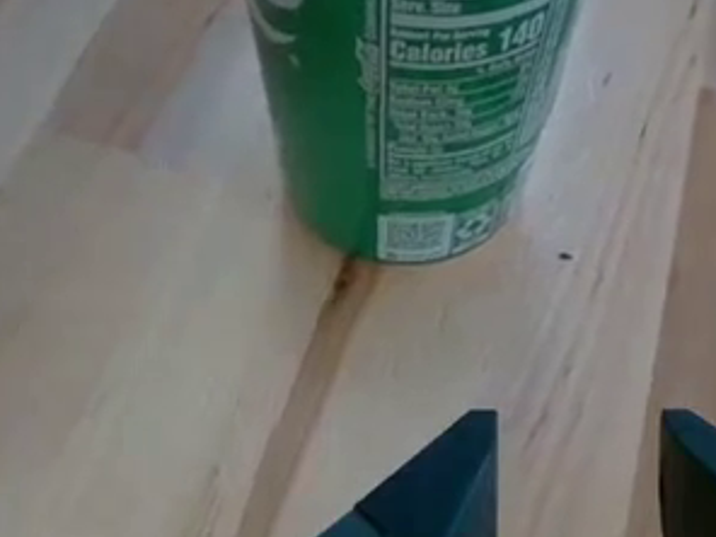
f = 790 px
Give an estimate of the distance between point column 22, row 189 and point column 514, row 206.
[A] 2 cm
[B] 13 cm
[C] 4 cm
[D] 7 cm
[B] 13 cm
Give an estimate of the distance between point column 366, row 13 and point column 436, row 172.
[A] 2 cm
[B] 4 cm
[B] 4 cm
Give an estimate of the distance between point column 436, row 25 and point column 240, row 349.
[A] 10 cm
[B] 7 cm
[A] 10 cm
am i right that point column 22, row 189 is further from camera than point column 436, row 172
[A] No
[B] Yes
[B] Yes
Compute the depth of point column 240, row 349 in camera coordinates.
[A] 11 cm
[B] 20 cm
[B] 20 cm
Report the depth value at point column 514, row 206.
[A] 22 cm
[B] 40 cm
[A] 22 cm
